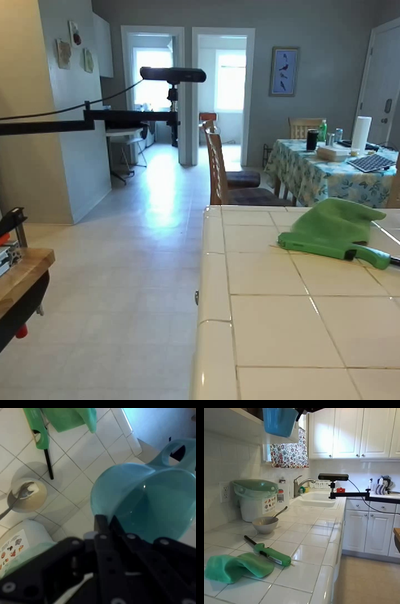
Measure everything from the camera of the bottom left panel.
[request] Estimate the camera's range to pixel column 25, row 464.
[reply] Roughly 58.5 cm
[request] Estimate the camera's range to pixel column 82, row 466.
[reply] Roughly 71.3 cm
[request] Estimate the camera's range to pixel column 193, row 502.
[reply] Roughly 20.4 cm
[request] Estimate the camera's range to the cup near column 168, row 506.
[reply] Roughly 22.3 cm
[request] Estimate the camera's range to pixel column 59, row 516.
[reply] Roughly 81.2 cm
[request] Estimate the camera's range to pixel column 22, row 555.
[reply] Roughly 57.4 cm
